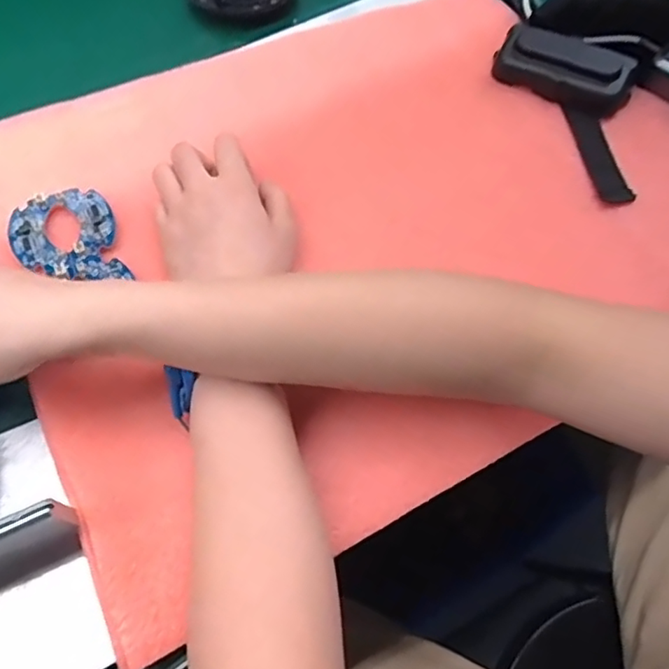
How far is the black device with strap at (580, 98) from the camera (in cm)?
45.2
